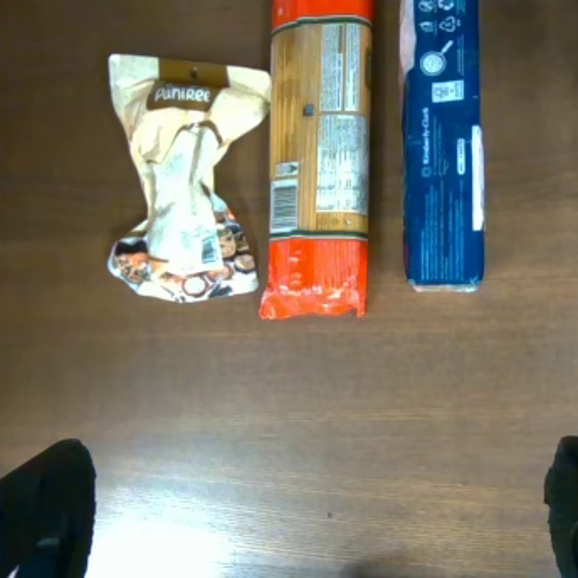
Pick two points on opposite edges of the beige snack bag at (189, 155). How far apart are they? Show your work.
Real size ~ 21.5 cm
Endpoints: (189, 63), (189, 301)
Size in pixels = 301 - 63 = 238 px
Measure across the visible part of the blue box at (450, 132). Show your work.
Real size ~ 5.4 cm
Endpoints: (404, 133), (482, 132)
Size in pixels = sqrt((482 - 404)**2 + (133 - 132)**2) = 78 px
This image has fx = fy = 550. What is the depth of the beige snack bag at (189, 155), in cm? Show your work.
Distance = focal length * real size / size in pixels = 550 * 21.5 / 238 = 49.7 cm
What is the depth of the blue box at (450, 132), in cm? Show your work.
Distance = focal length * real size / size in pixels = 550 * 5.4 / 78 = 38.1 cm
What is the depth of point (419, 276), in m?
0.378
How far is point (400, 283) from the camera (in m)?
0.454
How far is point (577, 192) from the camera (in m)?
0.428
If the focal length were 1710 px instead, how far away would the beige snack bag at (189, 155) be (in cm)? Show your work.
Distance = focal length * real size / size in pixels = 1710 * 21.5 / 238 = 154.5 cm
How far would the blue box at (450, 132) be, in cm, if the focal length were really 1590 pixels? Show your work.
Distance = focal length * real size / size in pixels = 1590 * 5.4 / 78 = 110.1 cm
